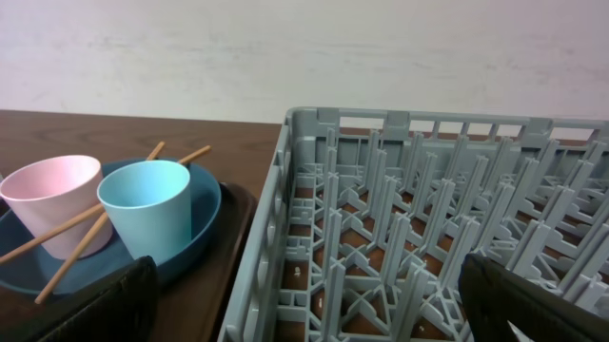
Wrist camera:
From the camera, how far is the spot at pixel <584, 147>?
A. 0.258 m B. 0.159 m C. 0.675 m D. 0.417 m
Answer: D
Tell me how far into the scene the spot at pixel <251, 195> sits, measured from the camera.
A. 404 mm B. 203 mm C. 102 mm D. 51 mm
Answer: A
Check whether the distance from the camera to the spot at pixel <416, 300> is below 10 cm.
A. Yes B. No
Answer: B
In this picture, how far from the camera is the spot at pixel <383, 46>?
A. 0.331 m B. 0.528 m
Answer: B
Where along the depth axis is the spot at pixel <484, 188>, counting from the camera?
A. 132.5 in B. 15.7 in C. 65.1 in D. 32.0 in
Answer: B
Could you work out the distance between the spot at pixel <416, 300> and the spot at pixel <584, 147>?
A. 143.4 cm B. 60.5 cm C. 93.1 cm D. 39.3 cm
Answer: D
